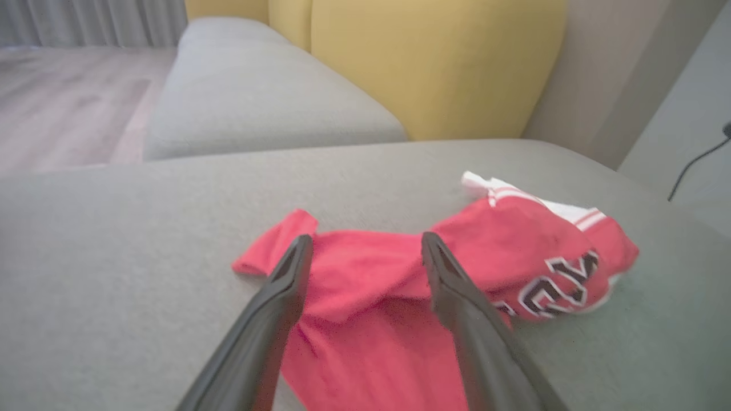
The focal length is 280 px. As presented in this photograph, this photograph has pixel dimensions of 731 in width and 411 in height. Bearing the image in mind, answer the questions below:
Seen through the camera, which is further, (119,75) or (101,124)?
(119,75)

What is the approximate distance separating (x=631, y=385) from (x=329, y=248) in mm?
247

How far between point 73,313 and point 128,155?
3.786 feet

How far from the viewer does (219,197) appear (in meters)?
0.29

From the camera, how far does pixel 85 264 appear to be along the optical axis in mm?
206

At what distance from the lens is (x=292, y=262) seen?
0.288 ft

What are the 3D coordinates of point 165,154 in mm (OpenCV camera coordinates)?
(-353, -112, 484)

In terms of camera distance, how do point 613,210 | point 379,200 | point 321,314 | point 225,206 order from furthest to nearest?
point 613,210
point 379,200
point 225,206
point 321,314

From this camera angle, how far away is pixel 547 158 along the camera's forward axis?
50.4cm

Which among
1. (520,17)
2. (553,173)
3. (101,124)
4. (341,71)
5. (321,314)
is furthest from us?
(101,124)

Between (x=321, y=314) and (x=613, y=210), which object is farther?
(x=613, y=210)

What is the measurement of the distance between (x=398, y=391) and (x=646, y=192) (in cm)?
55.8

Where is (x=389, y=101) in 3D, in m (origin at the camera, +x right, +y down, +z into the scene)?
(0.069, -0.336, 0.804)

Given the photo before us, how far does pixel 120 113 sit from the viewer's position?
1330 mm

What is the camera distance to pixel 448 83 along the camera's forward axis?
613mm

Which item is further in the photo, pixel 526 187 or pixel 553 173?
pixel 553 173

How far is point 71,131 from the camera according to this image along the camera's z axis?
1138mm

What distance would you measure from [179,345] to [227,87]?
0.65 metres

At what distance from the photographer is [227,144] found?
20.11 inches

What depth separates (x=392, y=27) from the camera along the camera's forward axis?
748 millimetres

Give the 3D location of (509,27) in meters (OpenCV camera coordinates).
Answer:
(0.290, -0.384, 0.547)

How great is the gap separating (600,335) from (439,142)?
1.234 feet

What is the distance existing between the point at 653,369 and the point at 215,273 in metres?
0.35
